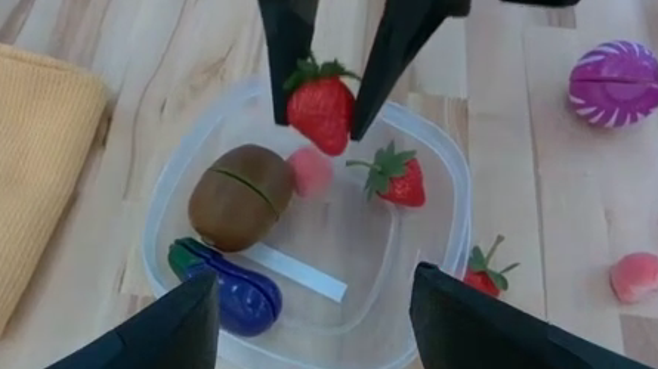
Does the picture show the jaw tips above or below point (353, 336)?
In the picture, the jaw tips are above point (353, 336).
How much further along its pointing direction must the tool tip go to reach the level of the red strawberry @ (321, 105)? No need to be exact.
Around 0.12 m forward.
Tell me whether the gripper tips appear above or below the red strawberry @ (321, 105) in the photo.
The gripper tips appear below the red strawberry @ (321, 105) in the photo.
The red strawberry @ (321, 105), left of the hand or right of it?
Right!
